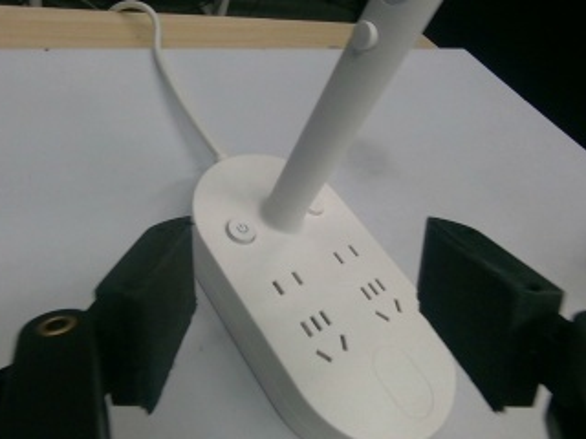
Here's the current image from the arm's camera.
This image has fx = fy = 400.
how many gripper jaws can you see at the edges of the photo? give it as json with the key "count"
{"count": 2}
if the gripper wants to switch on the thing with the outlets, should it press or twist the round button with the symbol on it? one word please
press
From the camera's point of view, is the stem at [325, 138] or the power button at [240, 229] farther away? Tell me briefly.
I'd go with the power button.
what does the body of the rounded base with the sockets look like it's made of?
it looks like it's made of smooth, hard plastic.
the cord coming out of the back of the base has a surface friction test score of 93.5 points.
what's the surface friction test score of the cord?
the cord's surface friction test score is 93.5 points.
